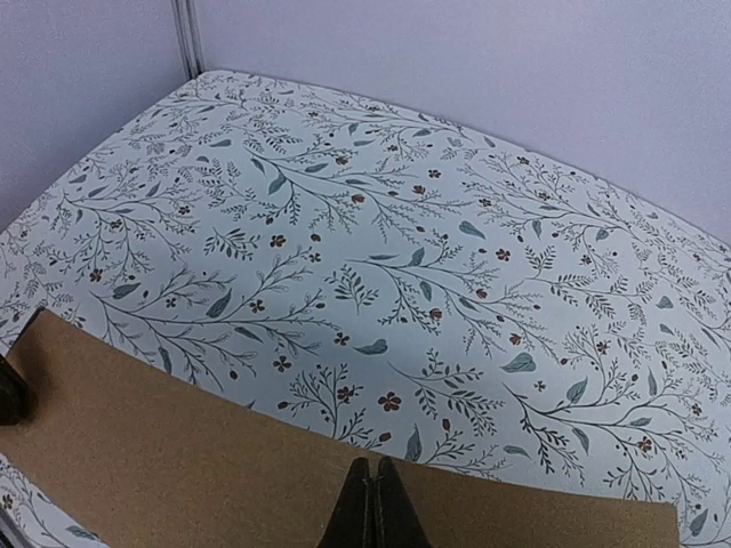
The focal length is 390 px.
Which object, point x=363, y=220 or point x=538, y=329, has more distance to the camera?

point x=363, y=220

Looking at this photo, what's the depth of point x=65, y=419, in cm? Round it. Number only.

10

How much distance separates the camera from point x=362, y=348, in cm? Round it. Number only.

32

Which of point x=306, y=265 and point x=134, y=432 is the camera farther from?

point x=306, y=265

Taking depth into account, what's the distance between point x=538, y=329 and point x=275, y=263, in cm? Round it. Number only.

26

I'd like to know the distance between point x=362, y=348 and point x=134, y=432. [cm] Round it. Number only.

23

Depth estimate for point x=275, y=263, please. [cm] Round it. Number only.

37

